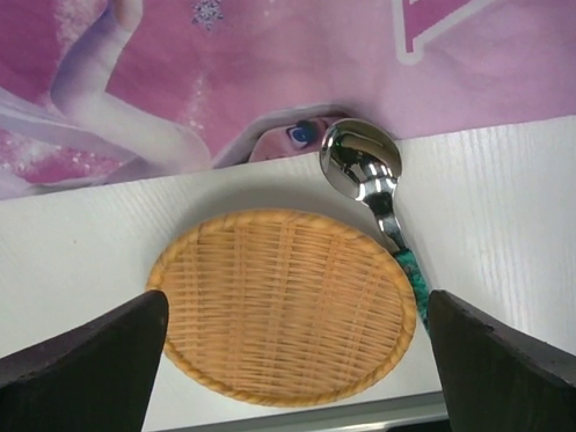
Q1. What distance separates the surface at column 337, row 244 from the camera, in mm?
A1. 266 millimeters

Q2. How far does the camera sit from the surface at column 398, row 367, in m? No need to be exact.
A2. 0.35 meters

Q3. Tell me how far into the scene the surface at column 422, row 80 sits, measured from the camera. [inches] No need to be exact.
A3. 9 inches

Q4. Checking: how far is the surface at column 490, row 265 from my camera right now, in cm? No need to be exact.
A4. 29 centimeters

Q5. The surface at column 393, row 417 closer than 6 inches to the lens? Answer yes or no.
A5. No

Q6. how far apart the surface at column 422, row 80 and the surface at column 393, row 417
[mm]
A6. 286 millimeters

